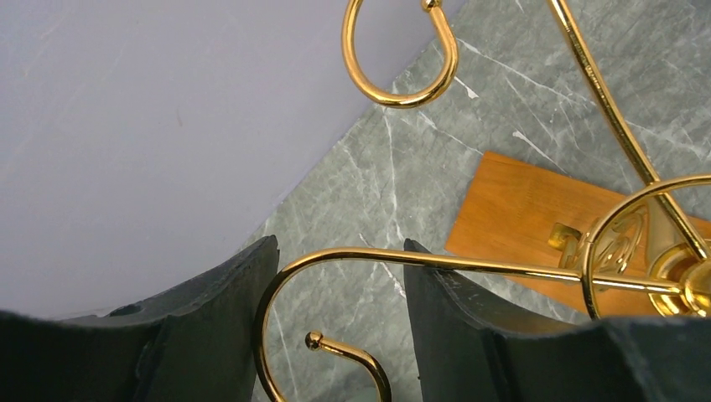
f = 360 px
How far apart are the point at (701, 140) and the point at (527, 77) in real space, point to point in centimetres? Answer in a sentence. Measured point to point, the point at (701, 140) and the point at (527, 77) are 17.0 cm apart.
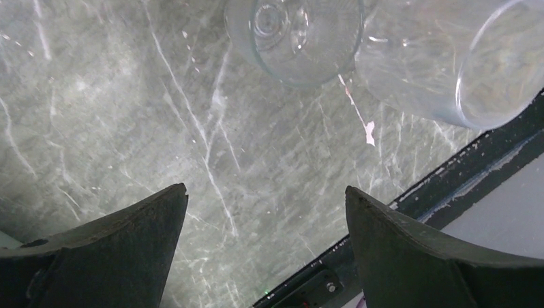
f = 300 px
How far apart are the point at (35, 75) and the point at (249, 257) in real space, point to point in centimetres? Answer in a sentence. Measured point to point, the point at (35, 75) and the point at (249, 257) are 28.5 cm apart.
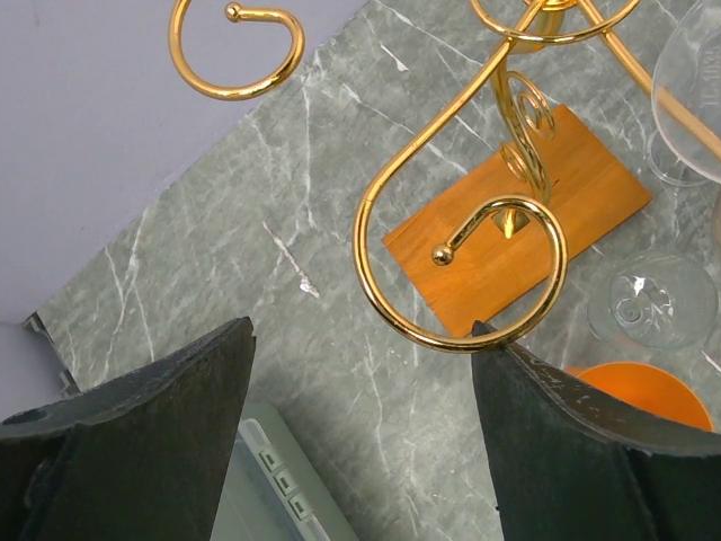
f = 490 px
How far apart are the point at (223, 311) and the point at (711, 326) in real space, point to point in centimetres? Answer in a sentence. Measured point to point, the point at (223, 311) and the point at (711, 326) are 45.9 cm apart.
